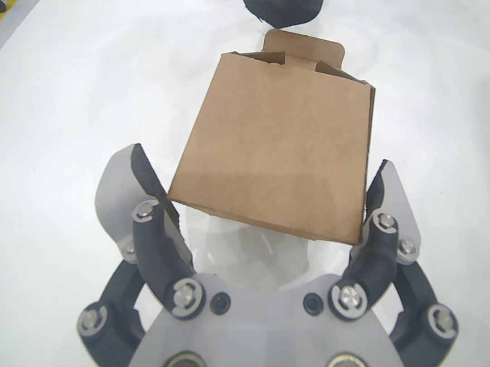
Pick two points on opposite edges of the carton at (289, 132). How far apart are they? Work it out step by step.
Physical size ≈ 8.3 cm
Endpoints: (199, 110), (369, 152)
Apparent size = √((369 − 199)² + (152 − 110)²) = 175 px
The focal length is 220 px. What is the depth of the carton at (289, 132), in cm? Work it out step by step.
Distance = focal length × physical size / apparent size = 220 × 8.3 / 175 = 10.4 cm
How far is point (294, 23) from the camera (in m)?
0.160
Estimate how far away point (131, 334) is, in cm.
6.2
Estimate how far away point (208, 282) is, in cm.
6.1
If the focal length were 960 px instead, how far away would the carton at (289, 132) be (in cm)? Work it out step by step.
Distance = focal length × physical size / apparent size = 960 × 8.3 / 175 = 45.5 cm
